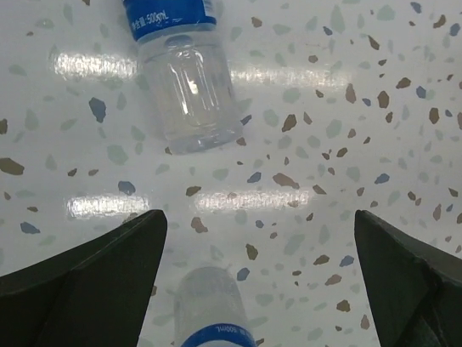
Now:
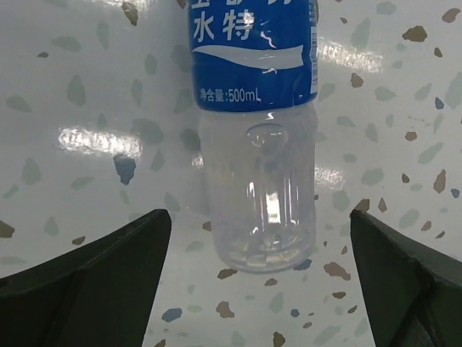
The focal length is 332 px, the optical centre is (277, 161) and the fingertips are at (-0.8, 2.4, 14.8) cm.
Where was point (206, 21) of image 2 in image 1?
out of view
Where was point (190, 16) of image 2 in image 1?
out of view
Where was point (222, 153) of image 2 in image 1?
[157, 70]
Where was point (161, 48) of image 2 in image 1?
[109, 18]
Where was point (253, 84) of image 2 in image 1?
[161, 8]
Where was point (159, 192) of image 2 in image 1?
[126, 126]
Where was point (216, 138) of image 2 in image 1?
[148, 57]
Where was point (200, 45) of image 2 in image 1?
out of view
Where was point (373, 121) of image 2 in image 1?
[278, 50]
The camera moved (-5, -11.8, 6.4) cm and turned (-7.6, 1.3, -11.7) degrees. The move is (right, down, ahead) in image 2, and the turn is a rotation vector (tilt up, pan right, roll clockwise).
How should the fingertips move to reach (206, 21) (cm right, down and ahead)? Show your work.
Same point in image 1: out of view, so can't triangulate
Estimated depth: about 14.5 cm
Right of the camera = (x - centre x) * depth / focal length = (206 - 277) * 14.5 / 332 = -3.1 cm
Down from the camera = (y - centre y) * depth / focal length = (21 - 161) * 14.5 / 332 = -6.1 cm
From the fingertips = (right, down, depth) - fingertips = (-3.1, -6.1, 14.5) - (-0.8, 2.4, 14.8) = (-2.3, -8.5, -0.3) cm
Between the fingers? no
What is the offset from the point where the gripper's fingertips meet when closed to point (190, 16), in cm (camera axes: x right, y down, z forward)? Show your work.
Same point in image 1: out of view, so can't triangulate
Estimated depth: about 15.2 cm
Right of the camera = (x - centre x) * depth / focal length = (190 - 277) * 15.2 / 332 = -4.0 cm
Down from the camera = (y - centre y) * depth / focal length = (16 - 161) * 15.2 / 332 = -6.6 cm
From the fingertips = (right, down, depth) - fingertips = (-4.0, -6.6, 15.2) - (-0.8, 2.4, 14.8) = (-3.2, -9.0, 0.4) cm
Between the fingers? no
